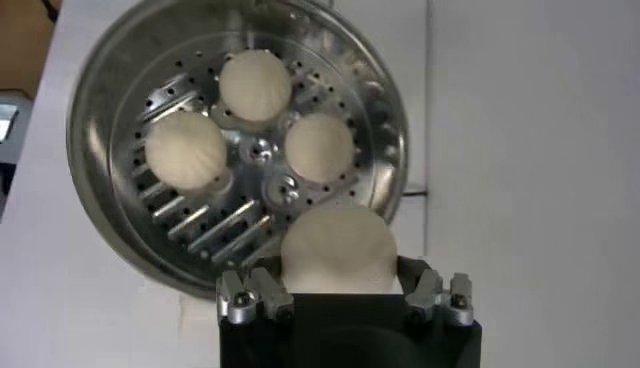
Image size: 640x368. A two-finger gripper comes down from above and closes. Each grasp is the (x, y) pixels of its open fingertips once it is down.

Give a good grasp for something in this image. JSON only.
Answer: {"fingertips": [[212, 80], [296, 99]]}

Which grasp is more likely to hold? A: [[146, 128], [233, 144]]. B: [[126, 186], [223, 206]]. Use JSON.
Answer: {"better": "A", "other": "slips"}

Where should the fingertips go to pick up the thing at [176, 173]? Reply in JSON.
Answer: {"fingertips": [[141, 170], [231, 137]]}

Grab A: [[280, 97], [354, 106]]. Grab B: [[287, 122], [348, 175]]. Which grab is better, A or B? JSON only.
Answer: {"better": "B", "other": "misses"}

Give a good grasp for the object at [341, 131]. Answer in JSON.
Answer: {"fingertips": [[287, 121], [347, 177]]}

